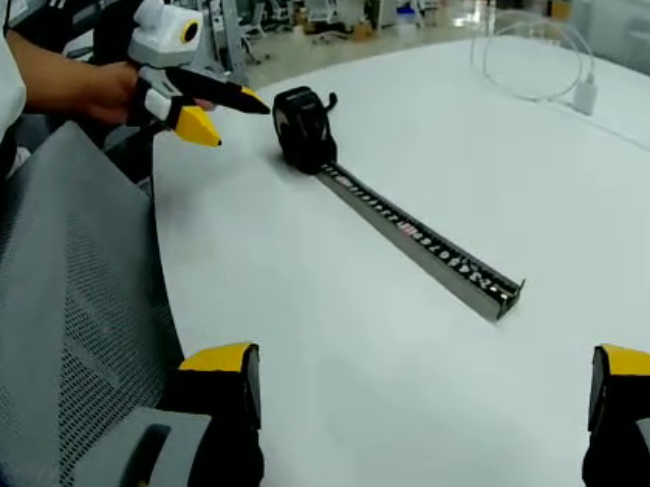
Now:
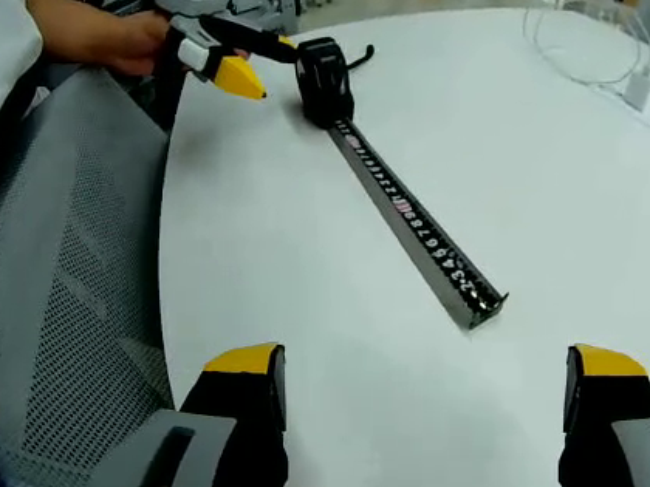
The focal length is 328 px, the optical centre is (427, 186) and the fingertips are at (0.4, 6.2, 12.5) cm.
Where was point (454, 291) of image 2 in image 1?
[476, 290]
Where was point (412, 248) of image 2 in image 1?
[426, 262]
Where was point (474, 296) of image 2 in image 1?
[495, 290]
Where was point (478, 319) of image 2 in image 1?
[504, 308]
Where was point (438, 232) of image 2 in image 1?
[447, 245]
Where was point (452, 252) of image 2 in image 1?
[465, 259]
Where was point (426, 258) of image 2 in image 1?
[443, 269]
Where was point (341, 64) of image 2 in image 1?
[321, 110]
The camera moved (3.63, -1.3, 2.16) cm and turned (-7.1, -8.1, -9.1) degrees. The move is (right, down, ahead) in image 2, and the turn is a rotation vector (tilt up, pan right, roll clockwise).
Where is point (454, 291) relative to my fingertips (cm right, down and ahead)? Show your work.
Same point in image 1: (476, 290)
Lens distortion: small
Corrected for the turn = (476, 290) rotated by (7.1, 8.1, 9.1) degrees = (508, 259)
Disparity in x = 508 - 454 = 54 px
Pixels from centre = 508 - 427 = 81 px
Depth = (focal length * move right - pixels from centre * move ahead) / disparity = (328 * 3.63 - 81 * 2.16) / 54 = (1190.64 - 174.96) / 54 = 1015.68 / 54 = 18.8 cm
Right of the camera: about 1.6 cm
Down from the camera: about 6.3 cm
From the fingertips = (right, down, depth) - fingertips = (1.6, 6.3, 18.8) - (0.4, 6.2, 12.5) = (1.2, 0.1, 6.3) cm
Between the fingers? no
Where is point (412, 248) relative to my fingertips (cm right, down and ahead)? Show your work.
Same point in image 1: (426, 262)
Lens distortion: small
Corrected for the turn = (426, 262) rotated by (7.1, 8.1, 9.1) degrees = (463, 223)
Disparity in x = 463 - 412 = 51 px
Pixels from centre = 463 - 427 = 36 px
Depth = (focal length * move right - pixels from centre * move ahead) / disparity = (328 * 3.63 - 36 * 2.16) / 51 = (1190.64 - 77.76) / 51 = 1112.88 / 51 = 21.8 cm
Right of the camera = (x - centre x) * depth / focal length = (412 - 427) * 21.8 / 328 = -1.0 cm
Down from the camera = (y - centre y) * depth / focal length = (248 - 186) * 21.8 / 328 = 4.1 cm
From the fingertips = (right, down, depth) - fingertips = (-1.0, 4.1, 21.8) - (0.4, 6.2, 12.5) = (-1.4, -2.1, 9.3) cm
Between the fingers? no
